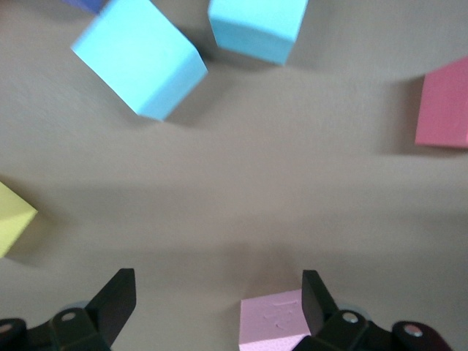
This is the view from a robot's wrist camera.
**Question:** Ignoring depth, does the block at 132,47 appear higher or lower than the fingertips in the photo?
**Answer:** Higher

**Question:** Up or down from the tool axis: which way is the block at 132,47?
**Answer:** Up

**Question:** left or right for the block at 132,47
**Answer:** Left

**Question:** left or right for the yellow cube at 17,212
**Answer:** Left

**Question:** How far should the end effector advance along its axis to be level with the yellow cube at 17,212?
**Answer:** 8.3cm

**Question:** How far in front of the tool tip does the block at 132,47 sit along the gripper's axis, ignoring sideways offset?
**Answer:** 3.5cm

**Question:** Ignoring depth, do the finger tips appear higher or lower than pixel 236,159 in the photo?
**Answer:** Lower

